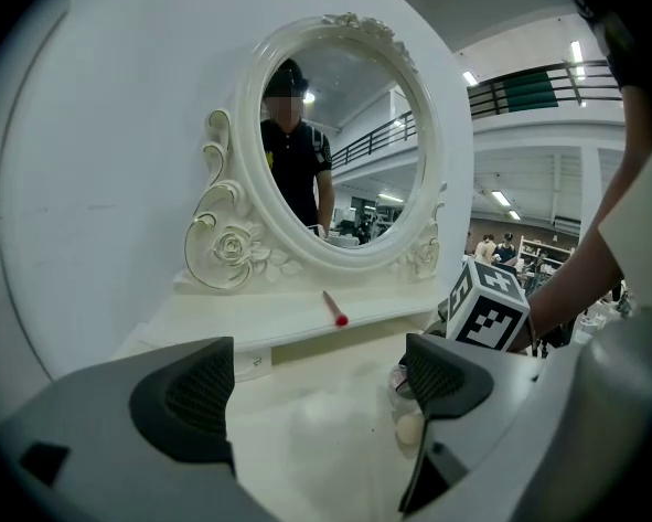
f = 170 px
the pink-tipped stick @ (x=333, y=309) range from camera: 29.0cm.
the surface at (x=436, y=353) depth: 7.8cm.
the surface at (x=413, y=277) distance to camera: 48.1cm.
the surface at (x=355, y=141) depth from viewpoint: 431.3cm.
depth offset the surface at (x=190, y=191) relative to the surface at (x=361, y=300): -11.6cm.
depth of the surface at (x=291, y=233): 29.1cm.
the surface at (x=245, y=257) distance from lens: 26.7cm.
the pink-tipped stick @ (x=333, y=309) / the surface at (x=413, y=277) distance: 32.0cm.
